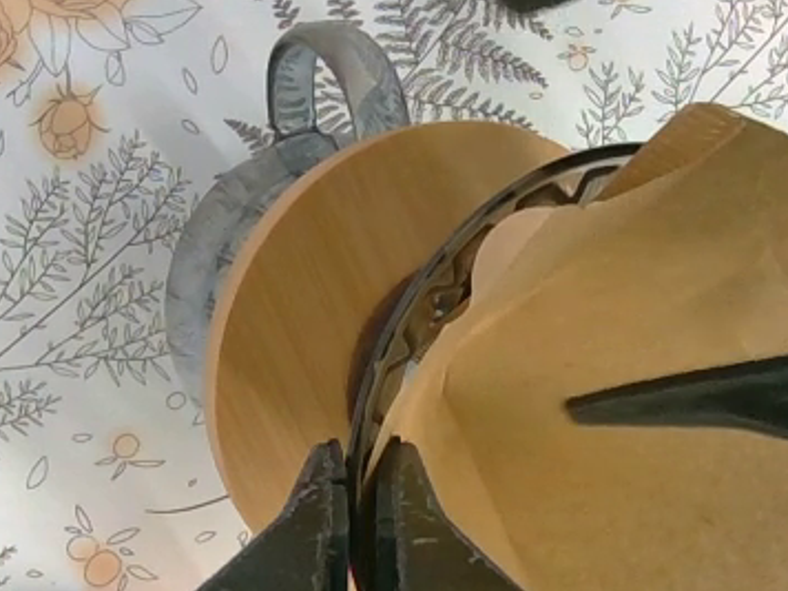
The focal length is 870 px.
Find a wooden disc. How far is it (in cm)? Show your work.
Location: (333, 251)
Edge pixels: (212, 449), (462, 121)
Apparent span = sqrt((462 - 212)**2 + (449 - 121)**2) = 412 px
True span ~ 8.8 cm
Depth = focal length * true span / apparent span = 870 * 8.8 / 412 = 18.6 cm
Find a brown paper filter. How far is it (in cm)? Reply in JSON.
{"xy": [731, 246], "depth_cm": 15.1}
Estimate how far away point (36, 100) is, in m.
0.278
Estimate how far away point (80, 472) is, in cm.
28.9
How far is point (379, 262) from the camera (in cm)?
18.6
